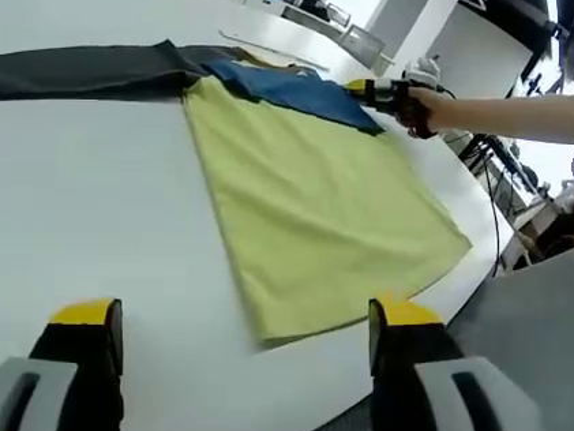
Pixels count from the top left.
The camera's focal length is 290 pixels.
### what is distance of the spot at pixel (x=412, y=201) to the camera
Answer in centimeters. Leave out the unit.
36.3

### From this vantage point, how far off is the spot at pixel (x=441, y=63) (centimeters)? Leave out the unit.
410.1

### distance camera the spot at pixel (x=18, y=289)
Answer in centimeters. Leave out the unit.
8.9

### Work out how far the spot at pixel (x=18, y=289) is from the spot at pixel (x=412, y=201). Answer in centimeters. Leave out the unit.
40.7

